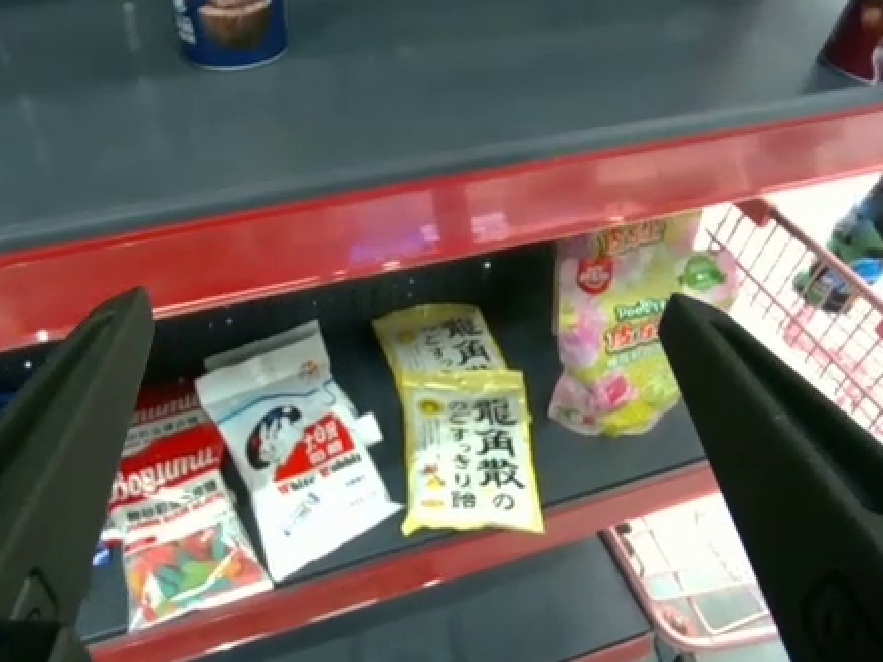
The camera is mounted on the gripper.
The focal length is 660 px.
Prompt: Set the gripper width for the snack bags: how wide is it?
Response: ~126 mm

Prompt: Estimate the distance between the camera and the snack bags.
Response: ~669 mm

